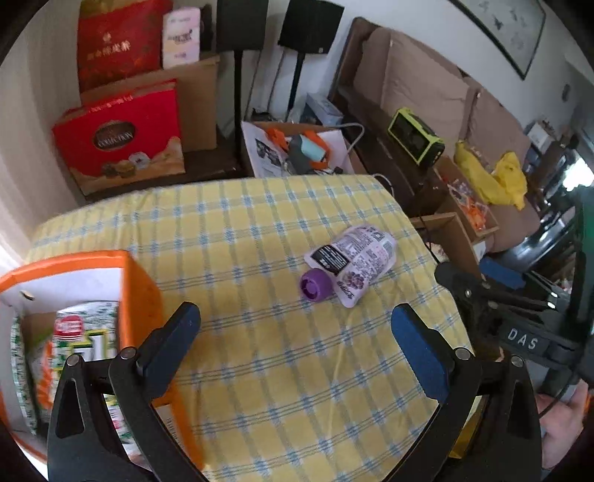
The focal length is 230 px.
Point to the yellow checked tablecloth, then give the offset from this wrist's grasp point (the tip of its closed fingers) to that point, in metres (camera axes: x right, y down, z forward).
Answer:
[260, 370], offset (-0.030, 0.079, 0.043)

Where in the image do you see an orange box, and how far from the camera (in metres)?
(137, 296), 0.129 metres

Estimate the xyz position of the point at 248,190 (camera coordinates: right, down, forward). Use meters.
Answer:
(-0.060, -0.063, 0.289)

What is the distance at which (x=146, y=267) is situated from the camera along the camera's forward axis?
203 millimetres

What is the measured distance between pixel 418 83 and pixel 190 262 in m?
0.926

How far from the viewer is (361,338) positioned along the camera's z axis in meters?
0.207

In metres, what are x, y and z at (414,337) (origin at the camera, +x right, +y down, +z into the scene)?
(0.050, 0.041, 0.080)

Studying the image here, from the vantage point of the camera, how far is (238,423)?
0.463 ft

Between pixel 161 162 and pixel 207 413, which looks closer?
pixel 207 413

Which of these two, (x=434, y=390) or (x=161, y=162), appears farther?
(x=161, y=162)

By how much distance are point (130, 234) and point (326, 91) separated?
1.009 metres

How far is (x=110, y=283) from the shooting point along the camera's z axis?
14.9 centimetres

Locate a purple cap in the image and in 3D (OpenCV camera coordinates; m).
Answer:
(315, 284), at (0.018, 0.041, 0.204)

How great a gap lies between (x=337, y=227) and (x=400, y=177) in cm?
33.7

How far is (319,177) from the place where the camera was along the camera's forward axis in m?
0.331

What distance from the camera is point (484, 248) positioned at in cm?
63.7

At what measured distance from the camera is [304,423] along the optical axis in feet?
0.492

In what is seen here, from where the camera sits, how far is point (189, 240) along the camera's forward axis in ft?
0.762

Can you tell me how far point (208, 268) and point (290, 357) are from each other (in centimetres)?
11.8

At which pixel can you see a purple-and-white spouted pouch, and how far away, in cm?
[352,261], 23.5 cm

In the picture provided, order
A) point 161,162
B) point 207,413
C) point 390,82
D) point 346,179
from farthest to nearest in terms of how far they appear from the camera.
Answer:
point 390,82 > point 161,162 > point 346,179 > point 207,413
